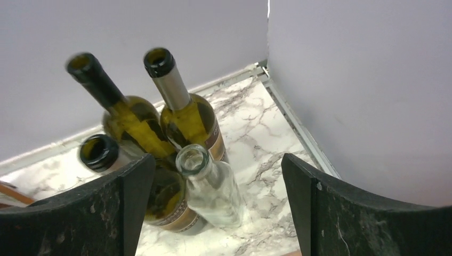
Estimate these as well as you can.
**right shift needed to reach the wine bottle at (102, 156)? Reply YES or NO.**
NO

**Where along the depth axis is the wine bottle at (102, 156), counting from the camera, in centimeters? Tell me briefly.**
It's about 17.3 centimeters away.

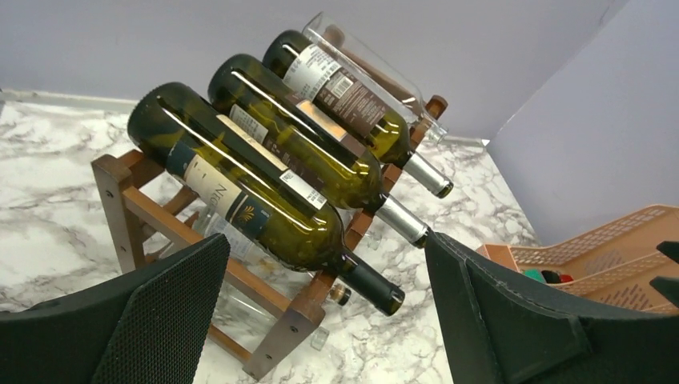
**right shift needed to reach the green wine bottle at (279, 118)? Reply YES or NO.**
NO

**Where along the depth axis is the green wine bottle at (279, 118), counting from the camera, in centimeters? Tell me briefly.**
It's about 35.5 centimeters away.

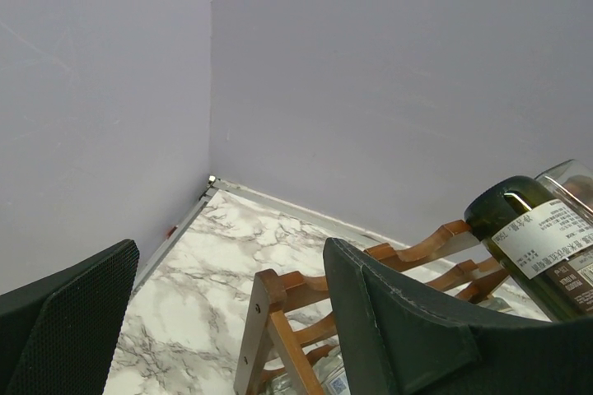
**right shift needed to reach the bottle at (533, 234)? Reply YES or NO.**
YES

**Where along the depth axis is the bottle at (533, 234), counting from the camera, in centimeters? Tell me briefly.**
It's about 30.2 centimeters away.

